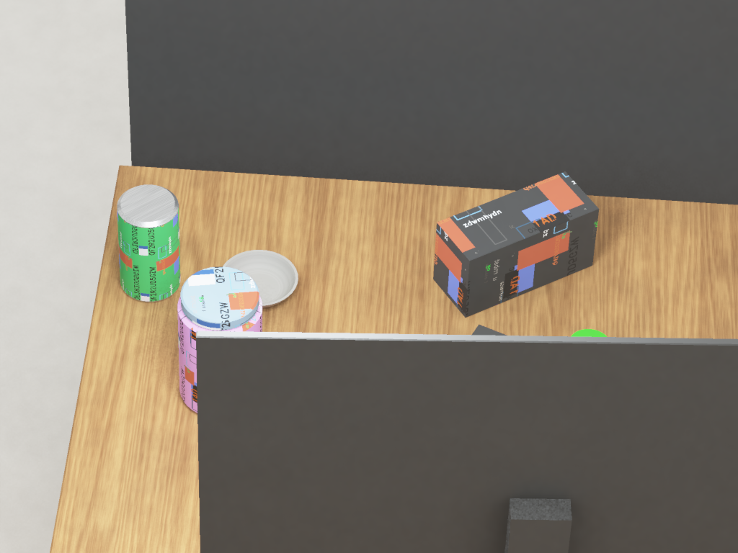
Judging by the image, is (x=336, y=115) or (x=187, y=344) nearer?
(x=187, y=344)

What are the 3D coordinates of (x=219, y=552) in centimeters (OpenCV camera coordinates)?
(-13.8, 25.6, 273.9)

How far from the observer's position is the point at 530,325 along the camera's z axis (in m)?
3.22

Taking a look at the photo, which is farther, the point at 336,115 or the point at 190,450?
the point at 336,115

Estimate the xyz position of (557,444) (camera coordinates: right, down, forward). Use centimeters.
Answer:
(16.8, 15.0, 263.4)

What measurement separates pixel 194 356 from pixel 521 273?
39.8 cm

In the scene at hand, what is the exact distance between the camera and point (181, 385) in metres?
3.11

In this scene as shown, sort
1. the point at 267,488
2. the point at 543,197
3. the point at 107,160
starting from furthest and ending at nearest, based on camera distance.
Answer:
the point at 107,160 → the point at 543,197 → the point at 267,488

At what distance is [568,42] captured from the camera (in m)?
3.43

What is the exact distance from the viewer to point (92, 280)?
4547 millimetres

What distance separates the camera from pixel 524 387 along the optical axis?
258.0cm

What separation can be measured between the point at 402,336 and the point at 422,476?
180 millimetres

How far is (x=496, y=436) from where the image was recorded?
103.38 inches

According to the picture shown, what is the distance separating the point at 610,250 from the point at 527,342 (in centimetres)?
78.6

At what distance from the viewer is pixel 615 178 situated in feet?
11.73

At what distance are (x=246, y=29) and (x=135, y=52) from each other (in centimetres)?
13.9

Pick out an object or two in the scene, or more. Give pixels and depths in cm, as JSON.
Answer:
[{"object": "bowl", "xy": [267, 273], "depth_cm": 326.2}, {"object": "box", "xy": [514, 244], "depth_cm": 318.9}]

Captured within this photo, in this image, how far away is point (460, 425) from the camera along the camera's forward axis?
102.94 inches
